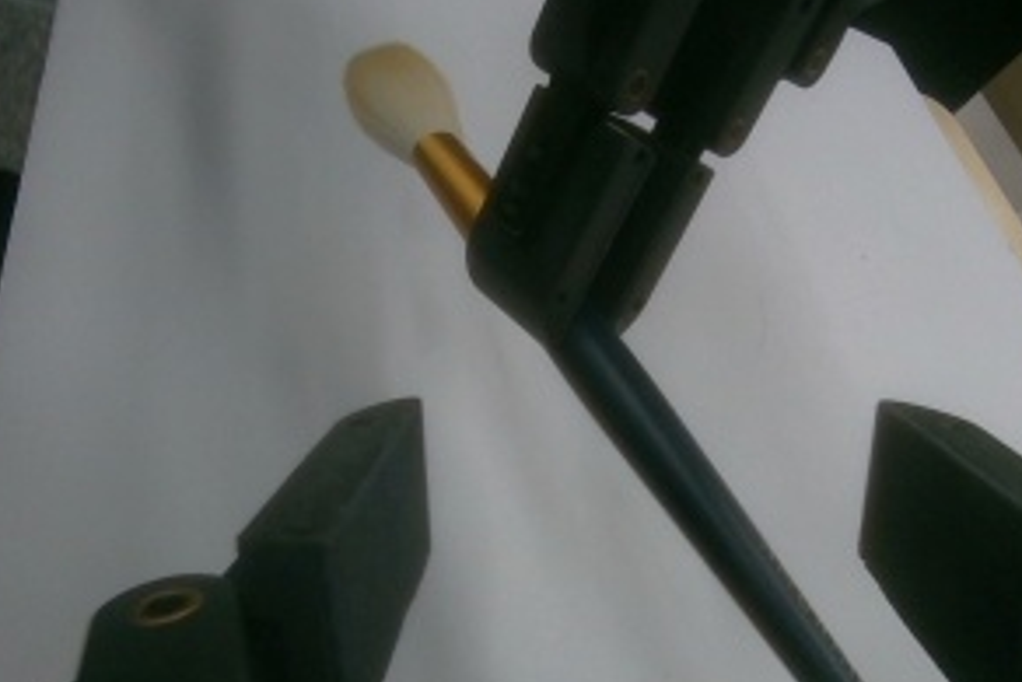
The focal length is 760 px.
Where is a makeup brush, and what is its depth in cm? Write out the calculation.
Pixel: (400, 92)
Edge pixels: (400, 157), (453, 106)
Apparent size = √((453 - 400)² + (157 - 106)²) = 74 px
True size ≈ 1.6 cm
Depth = focal length × true size / apparent size = 760 × 1.6 / 74 = 16.4 cm
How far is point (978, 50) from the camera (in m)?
1.209
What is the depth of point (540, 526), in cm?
20.8
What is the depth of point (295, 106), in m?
0.246
